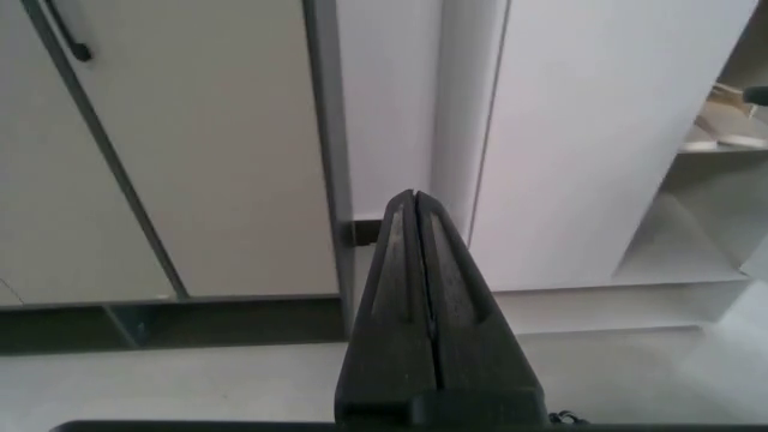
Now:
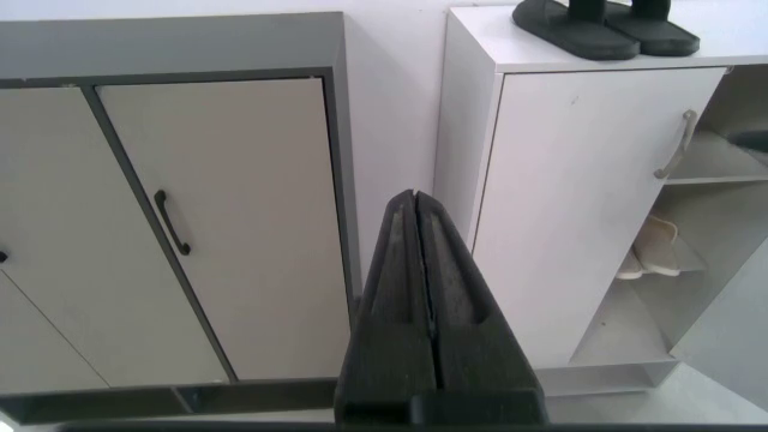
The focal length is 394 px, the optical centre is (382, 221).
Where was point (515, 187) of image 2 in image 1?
out of view
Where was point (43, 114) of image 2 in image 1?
out of view
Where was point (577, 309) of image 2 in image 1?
[634, 187]
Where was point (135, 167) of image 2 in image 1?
out of view
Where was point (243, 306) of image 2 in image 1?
[185, 172]
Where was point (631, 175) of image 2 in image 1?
out of view
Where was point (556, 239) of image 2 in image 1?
[619, 56]
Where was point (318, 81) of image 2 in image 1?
out of view
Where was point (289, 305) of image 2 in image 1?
[249, 171]
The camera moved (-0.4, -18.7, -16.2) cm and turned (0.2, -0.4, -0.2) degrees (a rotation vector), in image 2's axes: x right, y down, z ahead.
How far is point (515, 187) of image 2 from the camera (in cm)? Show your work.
In image 1: out of view, so can't triangulate
Estimated depth ≈ 48.4 cm
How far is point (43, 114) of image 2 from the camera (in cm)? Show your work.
In image 1: out of view, so can't triangulate
Estimated depth ≈ 39.5 cm
